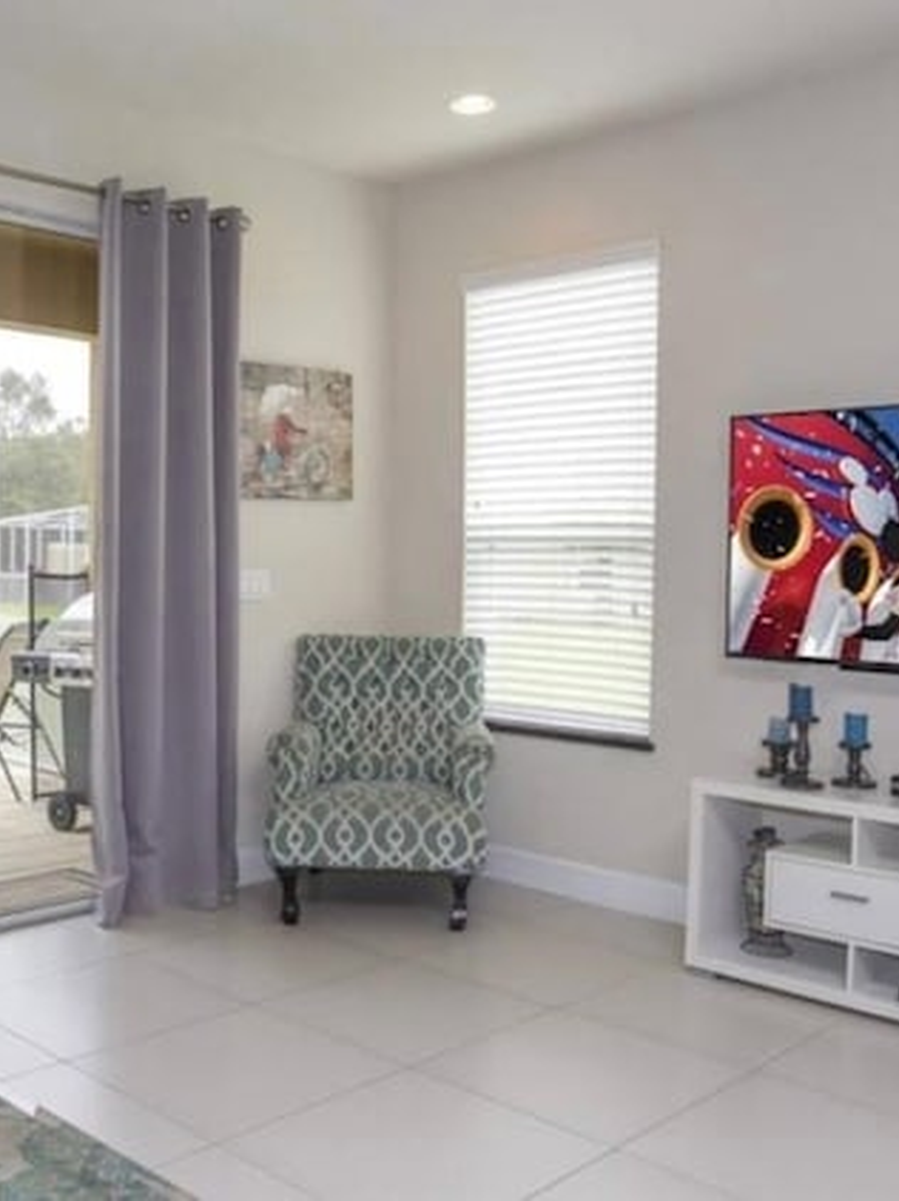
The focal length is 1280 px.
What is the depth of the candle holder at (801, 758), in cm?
383.7
